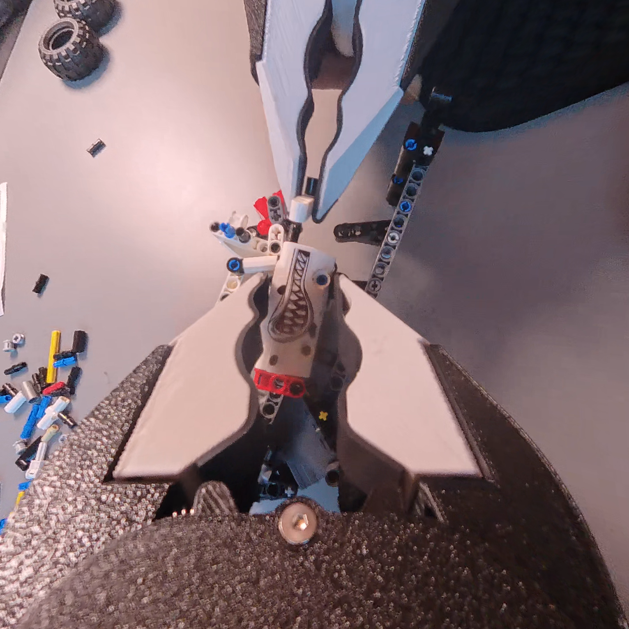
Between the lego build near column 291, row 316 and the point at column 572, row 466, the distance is 16.6 cm.
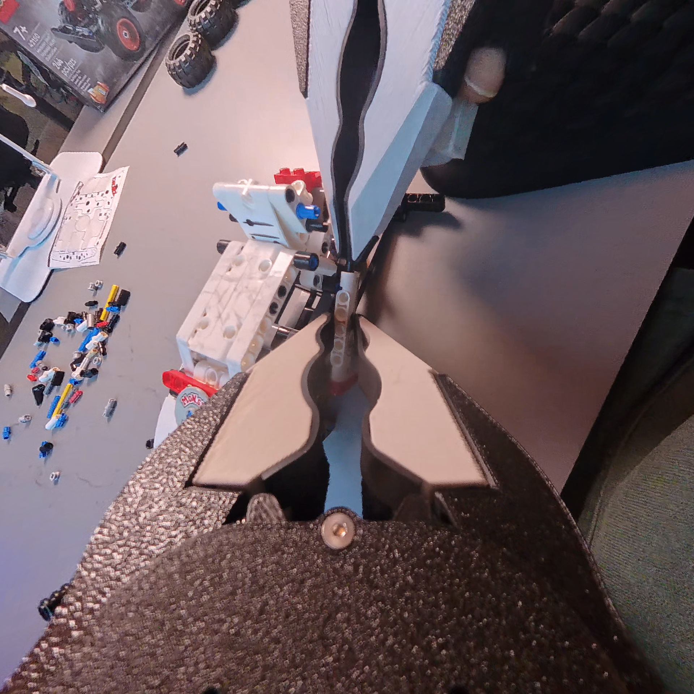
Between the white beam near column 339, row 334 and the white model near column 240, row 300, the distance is 4.7 cm.
